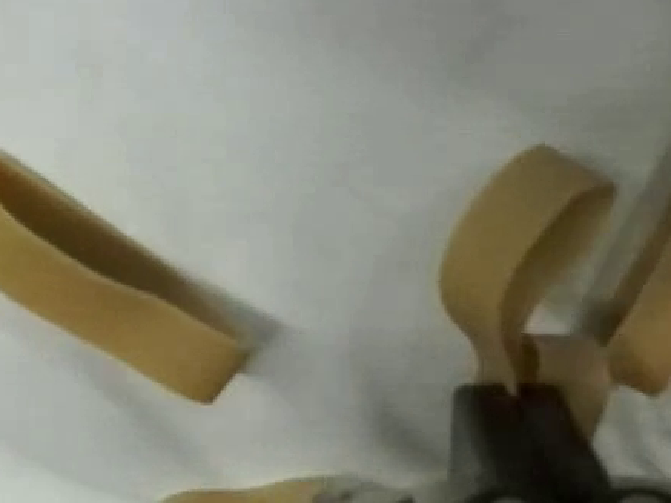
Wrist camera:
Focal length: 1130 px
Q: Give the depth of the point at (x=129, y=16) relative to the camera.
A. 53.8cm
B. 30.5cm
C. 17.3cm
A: C
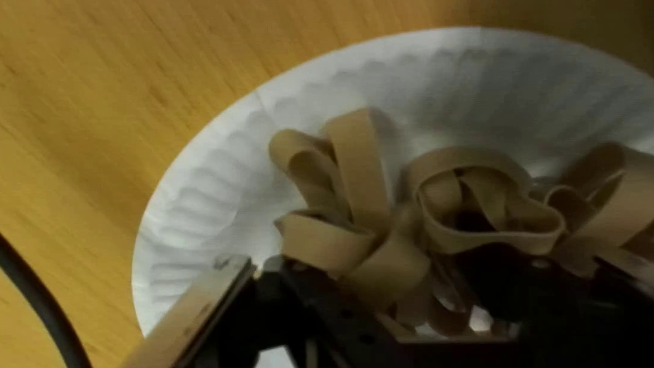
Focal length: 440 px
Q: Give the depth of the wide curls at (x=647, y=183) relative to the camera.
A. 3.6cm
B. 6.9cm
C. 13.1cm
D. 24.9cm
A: C
